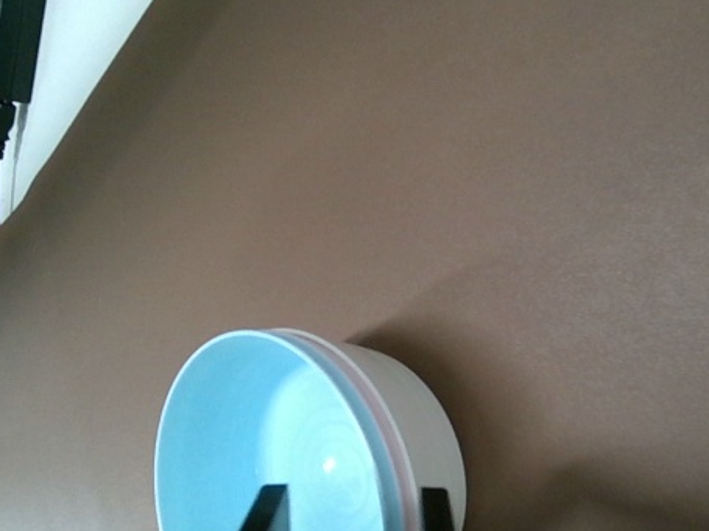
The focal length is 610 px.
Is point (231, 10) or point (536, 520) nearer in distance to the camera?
point (536, 520)

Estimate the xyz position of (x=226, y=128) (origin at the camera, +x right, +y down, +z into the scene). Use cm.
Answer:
(-6.8, -7.3, 33.5)

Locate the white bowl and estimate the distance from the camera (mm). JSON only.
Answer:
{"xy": [435, 429], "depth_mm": 206}

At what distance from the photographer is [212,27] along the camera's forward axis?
0.35 m

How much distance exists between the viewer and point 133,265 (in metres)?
0.40

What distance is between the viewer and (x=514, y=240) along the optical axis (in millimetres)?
214

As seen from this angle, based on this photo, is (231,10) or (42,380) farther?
(42,380)

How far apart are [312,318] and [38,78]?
38.1 cm

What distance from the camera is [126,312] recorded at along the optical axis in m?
0.40

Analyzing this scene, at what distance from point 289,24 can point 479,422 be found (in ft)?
0.69

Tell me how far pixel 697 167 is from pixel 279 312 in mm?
194

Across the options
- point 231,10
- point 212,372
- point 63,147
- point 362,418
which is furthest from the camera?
point 63,147

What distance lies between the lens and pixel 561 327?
20.0 cm

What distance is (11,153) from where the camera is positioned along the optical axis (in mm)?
560

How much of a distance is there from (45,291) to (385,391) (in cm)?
39.4

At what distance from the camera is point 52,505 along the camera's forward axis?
473 mm

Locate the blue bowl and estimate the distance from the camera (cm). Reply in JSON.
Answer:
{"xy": [282, 425], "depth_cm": 24.7}

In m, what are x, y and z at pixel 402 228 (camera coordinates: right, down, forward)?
(0.020, -0.015, 0.249)

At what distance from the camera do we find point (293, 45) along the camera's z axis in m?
0.30
